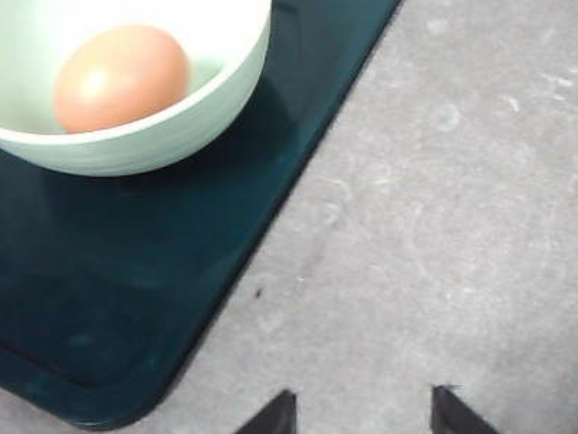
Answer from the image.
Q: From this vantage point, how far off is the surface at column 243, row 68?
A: Approx. 24.4 centimetres
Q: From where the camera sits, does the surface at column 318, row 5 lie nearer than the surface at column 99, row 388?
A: No
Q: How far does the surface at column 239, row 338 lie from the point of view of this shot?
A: Approx. 25.1 centimetres
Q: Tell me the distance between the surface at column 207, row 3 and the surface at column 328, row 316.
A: Approx. 14.8 centimetres
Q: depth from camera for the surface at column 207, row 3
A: Approx. 29.6 centimetres
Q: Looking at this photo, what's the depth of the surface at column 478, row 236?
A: Approx. 26.1 centimetres
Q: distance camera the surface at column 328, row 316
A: Approx. 25.1 centimetres
